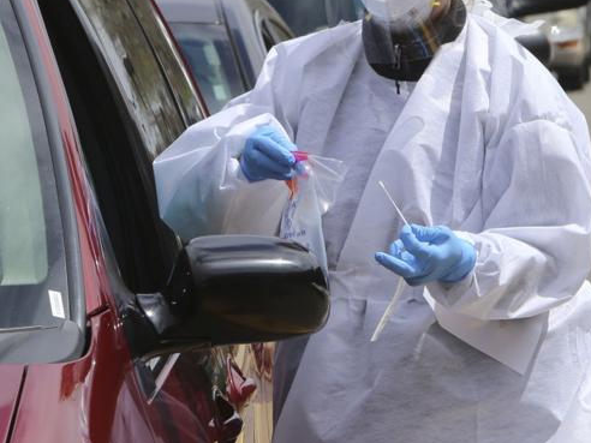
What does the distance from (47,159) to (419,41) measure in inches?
40.9

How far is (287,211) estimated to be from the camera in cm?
677

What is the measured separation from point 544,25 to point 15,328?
7807 millimetres

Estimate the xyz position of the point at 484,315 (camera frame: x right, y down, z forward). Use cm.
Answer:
(29, 15, 638)

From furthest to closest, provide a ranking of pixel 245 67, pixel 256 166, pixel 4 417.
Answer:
1. pixel 245 67
2. pixel 256 166
3. pixel 4 417

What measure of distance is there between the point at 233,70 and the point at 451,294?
7075 millimetres

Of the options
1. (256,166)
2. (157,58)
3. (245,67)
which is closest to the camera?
(256,166)

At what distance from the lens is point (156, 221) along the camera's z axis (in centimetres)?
702

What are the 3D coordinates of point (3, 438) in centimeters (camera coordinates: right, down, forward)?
(-35, 26, 490)

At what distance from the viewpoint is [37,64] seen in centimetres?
621

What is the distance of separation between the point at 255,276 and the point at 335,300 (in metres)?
1.00

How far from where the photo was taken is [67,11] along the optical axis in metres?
6.88

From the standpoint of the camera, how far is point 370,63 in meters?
6.95

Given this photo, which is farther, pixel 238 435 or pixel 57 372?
pixel 238 435

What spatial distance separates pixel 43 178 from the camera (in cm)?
599

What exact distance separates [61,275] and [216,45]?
770 cm

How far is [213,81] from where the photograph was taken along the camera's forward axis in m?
13.6

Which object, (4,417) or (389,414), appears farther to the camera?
(389,414)

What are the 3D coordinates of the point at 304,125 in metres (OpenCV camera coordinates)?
(0.02, -0.16, 6.95)

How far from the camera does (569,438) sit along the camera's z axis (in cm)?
667

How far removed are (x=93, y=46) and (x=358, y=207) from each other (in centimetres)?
54

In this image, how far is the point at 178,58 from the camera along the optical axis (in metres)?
8.78

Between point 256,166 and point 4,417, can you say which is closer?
point 4,417
